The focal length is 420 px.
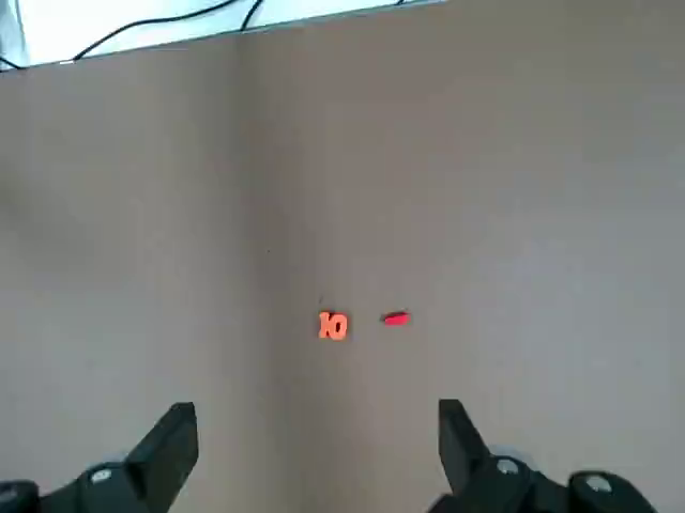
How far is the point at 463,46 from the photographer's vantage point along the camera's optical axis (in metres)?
0.573

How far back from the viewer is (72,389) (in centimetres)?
60.2

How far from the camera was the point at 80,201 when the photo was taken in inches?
23.05

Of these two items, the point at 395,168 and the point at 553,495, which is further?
the point at 395,168

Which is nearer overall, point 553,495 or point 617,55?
point 553,495

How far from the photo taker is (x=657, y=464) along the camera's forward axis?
61.4 cm

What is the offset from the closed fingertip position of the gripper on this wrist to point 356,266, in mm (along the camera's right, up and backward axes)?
(27, 43, -438)

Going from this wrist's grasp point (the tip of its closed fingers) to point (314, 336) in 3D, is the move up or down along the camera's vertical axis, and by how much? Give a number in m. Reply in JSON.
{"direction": "down", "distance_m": 0.058}

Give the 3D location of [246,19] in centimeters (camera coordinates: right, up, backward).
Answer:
(-13.5, 33.2, -57.0)

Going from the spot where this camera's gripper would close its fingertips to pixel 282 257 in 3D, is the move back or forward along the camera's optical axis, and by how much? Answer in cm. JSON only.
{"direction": "forward", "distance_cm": 43.6}

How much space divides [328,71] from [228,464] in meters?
0.589

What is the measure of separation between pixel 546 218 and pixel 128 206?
595 mm

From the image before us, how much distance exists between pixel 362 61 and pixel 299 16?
107mm

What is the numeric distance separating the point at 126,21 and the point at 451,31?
0.451 metres

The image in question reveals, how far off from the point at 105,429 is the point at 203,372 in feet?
0.560

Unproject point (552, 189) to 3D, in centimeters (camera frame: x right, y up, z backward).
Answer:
(29.7, 9.8, -58.6)

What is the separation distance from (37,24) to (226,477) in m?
0.701

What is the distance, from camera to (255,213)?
1.928ft

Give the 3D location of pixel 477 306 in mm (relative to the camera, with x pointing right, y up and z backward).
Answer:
(193, -69, -598)

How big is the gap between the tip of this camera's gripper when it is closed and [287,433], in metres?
0.504

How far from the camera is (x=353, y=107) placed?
57.8cm

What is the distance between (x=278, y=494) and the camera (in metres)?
0.617

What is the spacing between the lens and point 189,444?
134 millimetres

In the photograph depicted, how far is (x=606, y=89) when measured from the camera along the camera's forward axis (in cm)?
57.7

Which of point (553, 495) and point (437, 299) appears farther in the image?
point (437, 299)
